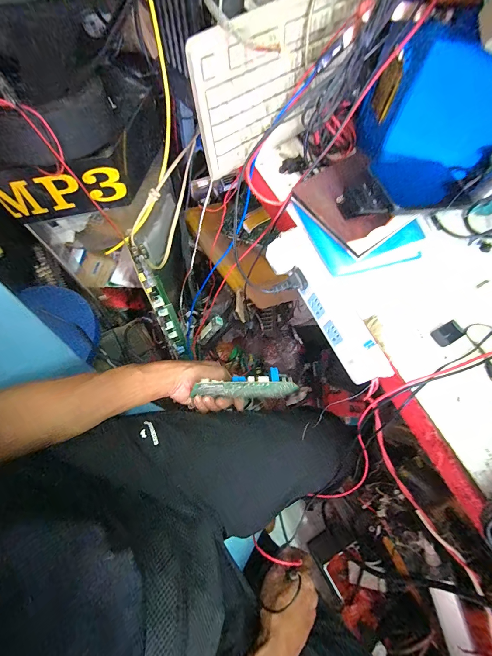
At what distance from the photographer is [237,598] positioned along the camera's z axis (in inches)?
15.57

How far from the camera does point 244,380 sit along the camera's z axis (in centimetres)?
45.7

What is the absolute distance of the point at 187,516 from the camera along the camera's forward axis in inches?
14.99

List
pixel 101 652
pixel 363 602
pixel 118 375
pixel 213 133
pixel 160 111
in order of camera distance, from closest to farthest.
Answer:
pixel 101 652, pixel 213 133, pixel 118 375, pixel 160 111, pixel 363 602

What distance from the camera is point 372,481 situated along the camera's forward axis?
0.639 m

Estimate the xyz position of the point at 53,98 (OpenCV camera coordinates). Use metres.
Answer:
(-0.229, -0.272, 0.339)

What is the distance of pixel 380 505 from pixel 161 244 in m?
0.750

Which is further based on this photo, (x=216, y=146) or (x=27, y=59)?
(x=216, y=146)

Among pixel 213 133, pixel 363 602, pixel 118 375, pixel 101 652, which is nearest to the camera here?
pixel 101 652

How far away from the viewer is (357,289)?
37.0 cm

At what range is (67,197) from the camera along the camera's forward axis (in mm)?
445

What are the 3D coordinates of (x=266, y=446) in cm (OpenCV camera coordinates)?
(3.4, 19.5, 47.1)

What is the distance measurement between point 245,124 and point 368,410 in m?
0.415

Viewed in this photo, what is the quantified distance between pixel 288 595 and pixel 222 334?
1.573 feet

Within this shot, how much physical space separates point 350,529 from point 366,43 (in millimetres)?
963

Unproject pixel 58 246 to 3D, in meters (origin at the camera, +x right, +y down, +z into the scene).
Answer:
(-0.382, -0.165, 0.582)

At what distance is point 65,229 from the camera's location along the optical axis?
60.8 centimetres

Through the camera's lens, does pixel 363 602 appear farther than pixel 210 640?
Yes

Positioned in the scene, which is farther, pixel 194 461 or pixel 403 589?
pixel 403 589

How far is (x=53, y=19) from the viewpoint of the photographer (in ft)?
0.775

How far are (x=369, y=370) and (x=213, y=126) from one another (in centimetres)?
36.5

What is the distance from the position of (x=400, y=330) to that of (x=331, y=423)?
1.068 feet

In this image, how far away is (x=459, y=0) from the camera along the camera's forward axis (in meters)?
0.286
